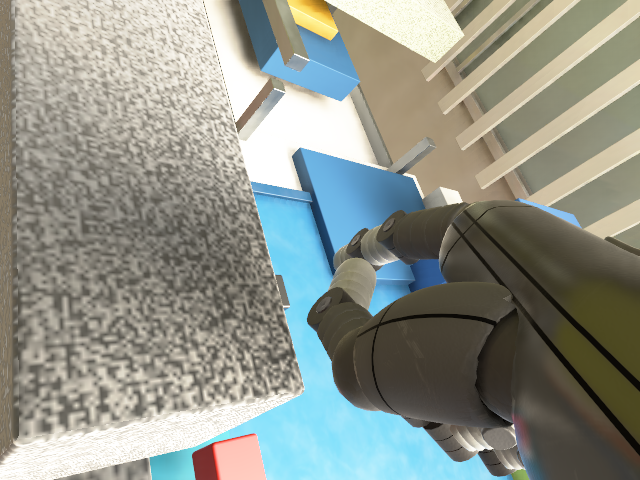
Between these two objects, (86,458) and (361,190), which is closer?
(86,458)

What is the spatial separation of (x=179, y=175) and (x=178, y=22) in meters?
0.087

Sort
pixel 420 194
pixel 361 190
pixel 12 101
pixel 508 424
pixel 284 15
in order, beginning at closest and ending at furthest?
pixel 508 424 → pixel 12 101 → pixel 284 15 → pixel 361 190 → pixel 420 194

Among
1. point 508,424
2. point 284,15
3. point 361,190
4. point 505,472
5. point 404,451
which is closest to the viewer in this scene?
point 508,424

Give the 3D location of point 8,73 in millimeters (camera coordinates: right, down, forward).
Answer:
(-97, -52, 146)

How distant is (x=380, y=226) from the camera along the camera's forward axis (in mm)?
161

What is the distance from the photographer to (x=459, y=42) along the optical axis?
5.135 ft

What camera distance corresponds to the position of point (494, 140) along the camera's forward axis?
155.5 cm

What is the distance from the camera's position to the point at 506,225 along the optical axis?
0.305ft

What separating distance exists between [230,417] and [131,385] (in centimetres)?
4.3

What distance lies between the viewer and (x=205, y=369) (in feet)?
0.432

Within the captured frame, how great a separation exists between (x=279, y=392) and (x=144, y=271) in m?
0.054

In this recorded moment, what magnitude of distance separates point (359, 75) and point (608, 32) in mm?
1057

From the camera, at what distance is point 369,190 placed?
91.0cm

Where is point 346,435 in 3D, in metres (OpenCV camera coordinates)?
(0.034, 0.253, 0.607)

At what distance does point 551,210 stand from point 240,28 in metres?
0.729

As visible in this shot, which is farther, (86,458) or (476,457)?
(476,457)

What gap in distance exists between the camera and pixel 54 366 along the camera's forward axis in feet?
0.357

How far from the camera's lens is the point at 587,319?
61 mm

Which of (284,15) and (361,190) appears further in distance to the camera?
(361,190)

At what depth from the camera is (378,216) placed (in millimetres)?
883

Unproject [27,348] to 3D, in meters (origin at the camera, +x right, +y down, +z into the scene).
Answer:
(-0.067, 0.025, 0.107)

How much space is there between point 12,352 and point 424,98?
6.109ft
